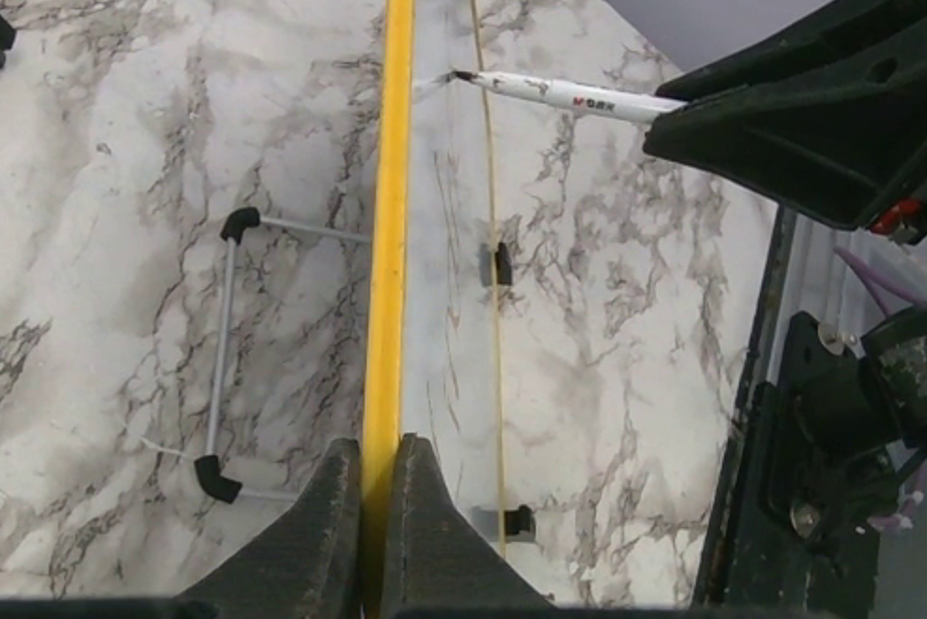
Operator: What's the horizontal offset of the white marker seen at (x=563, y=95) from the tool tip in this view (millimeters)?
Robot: Right: 60 millimetres
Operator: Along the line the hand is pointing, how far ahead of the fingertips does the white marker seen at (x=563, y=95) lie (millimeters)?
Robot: Roughly 181 millimetres
